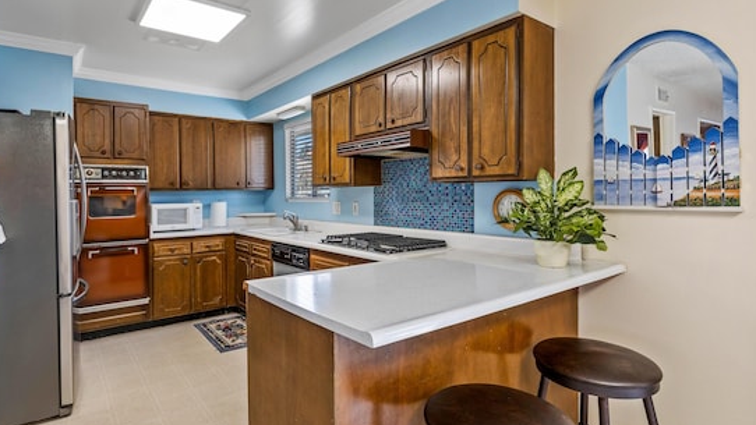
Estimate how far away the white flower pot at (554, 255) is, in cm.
198.4
